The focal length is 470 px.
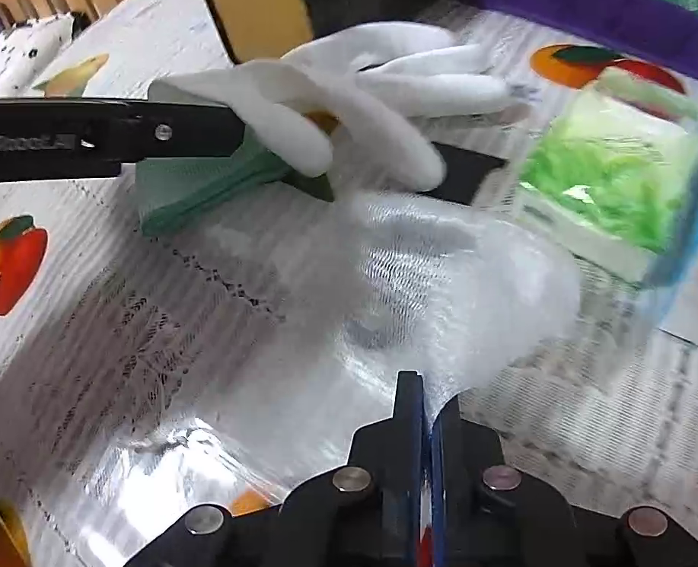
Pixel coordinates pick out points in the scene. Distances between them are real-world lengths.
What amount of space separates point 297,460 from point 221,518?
0.066 metres

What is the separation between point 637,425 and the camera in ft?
0.378

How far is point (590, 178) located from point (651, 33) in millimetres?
130

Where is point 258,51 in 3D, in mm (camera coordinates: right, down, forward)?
(-53, -123, 228)

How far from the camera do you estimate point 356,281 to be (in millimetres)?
161

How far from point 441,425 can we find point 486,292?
5.7 centimetres

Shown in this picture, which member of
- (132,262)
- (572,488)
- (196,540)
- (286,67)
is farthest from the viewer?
(132,262)

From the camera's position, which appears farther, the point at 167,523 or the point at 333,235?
the point at 333,235

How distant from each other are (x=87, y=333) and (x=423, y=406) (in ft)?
0.482

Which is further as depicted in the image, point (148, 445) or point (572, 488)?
point (148, 445)

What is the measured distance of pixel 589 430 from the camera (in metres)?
0.119

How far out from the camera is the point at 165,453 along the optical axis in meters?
0.145

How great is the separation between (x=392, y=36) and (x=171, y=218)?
12.6 cm

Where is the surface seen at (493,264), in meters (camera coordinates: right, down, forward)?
(0.046, -0.006, 0.144)

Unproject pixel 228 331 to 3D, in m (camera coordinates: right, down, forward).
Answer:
(-0.043, 0.017, 0.163)

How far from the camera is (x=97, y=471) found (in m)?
0.146

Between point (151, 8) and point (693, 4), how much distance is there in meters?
0.443

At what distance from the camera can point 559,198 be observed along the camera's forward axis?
137 mm

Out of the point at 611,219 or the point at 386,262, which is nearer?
the point at 611,219

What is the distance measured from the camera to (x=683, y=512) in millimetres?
98

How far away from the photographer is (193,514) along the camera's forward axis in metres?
0.072

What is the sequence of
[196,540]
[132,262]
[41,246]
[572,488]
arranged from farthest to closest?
1. [41,246]
2. [132,262]
3. [572,488]
4. [196,540]

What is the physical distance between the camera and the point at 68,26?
92.8 cm
